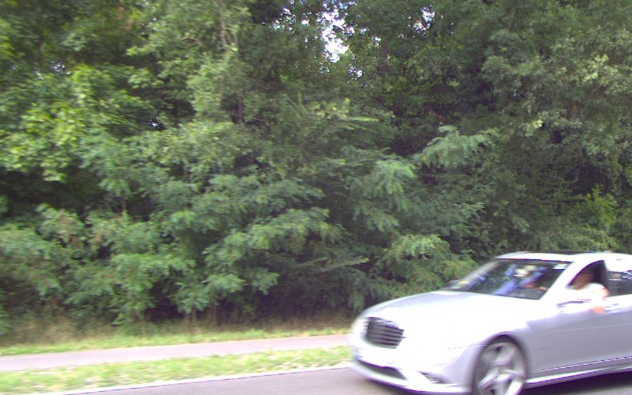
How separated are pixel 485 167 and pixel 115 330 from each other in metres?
10.5

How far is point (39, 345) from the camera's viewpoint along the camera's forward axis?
34.3ft

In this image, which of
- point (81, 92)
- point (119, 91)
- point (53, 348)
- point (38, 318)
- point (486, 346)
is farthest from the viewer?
point (119, 91)

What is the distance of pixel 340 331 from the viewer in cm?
1175

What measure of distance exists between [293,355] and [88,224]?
721 centimetres

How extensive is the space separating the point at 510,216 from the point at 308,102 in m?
7.44

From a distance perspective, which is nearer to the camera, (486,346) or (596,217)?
(486,346)

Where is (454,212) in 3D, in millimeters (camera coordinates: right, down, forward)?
(3551, 367, 15842)

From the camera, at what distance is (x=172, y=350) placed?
9.14 metres

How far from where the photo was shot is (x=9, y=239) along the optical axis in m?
10.9

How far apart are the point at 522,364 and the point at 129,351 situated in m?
5.94

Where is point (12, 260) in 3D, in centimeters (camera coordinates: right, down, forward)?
(-610, 122, 1271)

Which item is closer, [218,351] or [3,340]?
[218,351]

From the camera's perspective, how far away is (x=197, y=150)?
13.3 meters

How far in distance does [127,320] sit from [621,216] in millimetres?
16893

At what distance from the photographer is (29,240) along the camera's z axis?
1097cm

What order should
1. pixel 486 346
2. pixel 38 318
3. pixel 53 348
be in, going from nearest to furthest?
pixel 486 346 → pixel 53 348 → pixel 38 318

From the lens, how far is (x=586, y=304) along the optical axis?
6.47 meters

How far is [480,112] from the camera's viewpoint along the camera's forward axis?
18622 mm

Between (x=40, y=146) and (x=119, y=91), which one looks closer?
(x=40, y=146)

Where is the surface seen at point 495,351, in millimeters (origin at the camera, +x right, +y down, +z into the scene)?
(1814, 1488, 6107)

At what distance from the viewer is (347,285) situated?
47.7 ft

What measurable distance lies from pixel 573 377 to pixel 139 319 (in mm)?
8726
